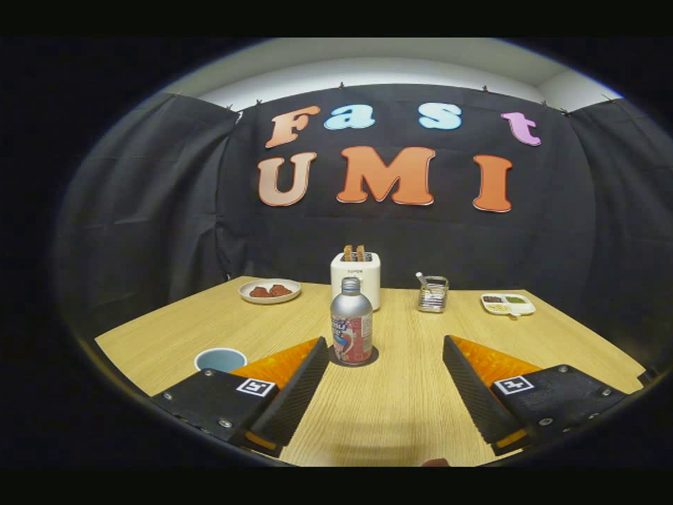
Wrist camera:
how far away is the point at column 498, row 365 from the point at column 424, row 163
1: 54.7 inches
2: 31.5 inches
3: 95.0 inches
2

What distance separates the point at column 291, row 332 from the camera?
1: 4.0 inches
2: 8.8 inches
3: 19.4 inches
3

Identify whichever of the point at column 498, row 365 and the point at column 435, row 287 lies farther from the camera.
1: the point at column 435, row 287
2: the point at column 498, row 365
1

What's the distance to the point at column 424, row 163 from the camera position?
1: 65.7 inches
2: 27.9 inches
3: 42.8 inches
2

Range to the point at column 223, row 264?
1: 88.4 inches
2: 40.2 inches
3: 18.3 inches
2

What's the spatial distance between the point at column 519, row 257 and the point at column 223, row 264?
1: 51.0 inches
2: 173.2 inches
3: 94.0 inches
1

The point at column 555, row 171 is how far from the camera?
1: 19.6 inches
2: 92.2 inches
3: 42.5 inches
4: 200.2 inches
1

From the camera, how far is the point at column 519, row 257?
1: 43.0 inches
2: 24.8 inches
3: 14.3 inches
2

